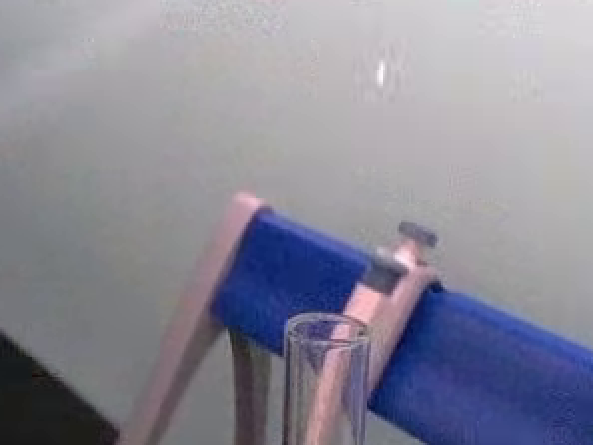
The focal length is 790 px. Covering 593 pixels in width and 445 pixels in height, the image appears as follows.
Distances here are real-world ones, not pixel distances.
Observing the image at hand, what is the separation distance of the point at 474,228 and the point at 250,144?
0.662 feet

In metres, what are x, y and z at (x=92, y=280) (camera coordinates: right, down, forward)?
(-0.195, 0.056, 0.746)

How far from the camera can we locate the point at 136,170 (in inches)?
27.60

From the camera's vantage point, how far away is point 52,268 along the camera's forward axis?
2.609 ft

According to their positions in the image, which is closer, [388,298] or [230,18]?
[388,298]

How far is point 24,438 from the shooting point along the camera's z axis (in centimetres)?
65.2

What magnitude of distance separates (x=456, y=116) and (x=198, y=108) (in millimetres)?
241

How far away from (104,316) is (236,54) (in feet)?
0.922

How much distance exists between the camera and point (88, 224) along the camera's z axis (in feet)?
2.465

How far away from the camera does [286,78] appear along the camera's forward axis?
0.582 m

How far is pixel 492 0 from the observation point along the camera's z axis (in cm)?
47.1

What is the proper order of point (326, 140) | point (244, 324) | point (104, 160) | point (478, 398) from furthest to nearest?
point (104, 160) → point (326, 140) → point (244, 324) → point (478, 398)

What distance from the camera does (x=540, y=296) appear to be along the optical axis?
0.448m

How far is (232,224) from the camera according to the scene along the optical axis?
17.88 inches

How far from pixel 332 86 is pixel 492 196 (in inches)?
5.75

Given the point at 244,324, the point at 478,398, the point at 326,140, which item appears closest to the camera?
the point at 478,398

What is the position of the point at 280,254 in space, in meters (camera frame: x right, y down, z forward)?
(-0.009, 0.018, 0.433)

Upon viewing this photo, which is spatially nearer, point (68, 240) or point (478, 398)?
point (478, 398)

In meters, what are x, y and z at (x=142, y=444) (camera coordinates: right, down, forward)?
(-0.090, 0.129, 0.450)

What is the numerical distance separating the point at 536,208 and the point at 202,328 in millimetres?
203

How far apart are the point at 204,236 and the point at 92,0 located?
10.70 inches

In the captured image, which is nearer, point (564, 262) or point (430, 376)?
point (430, 376)

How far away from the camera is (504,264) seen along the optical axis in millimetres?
464
